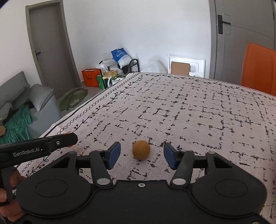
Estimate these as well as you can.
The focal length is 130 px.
Operator: What's the spatial distance between the grey sofa at x=42, y=119 and the tablecloth at x=189, y=110?
Robot: My estimate is 156.3 cm.
Operator: What's the spatial distance between the dull brown-orange round fruit at x=141, y=150 and the spot at x=168, y=14?
Robot: My estimate is 165.0 cm.
Operator: What's the spatial distance between the spot at x=181, y=116 and the spot at x=137, y=42?
Robot: My estimate is 172.7 cm.
Operator: What's the spatial distance between the spot at x=236, y=77 and the spot at x=33, y=80?
Robot: My estimate is 302.5 cm.
Operator: What's the spatial distance between the spot at x=161, y=168 and the spot at x=159, y=172?
Robot: My estimate is 0.7 cm.
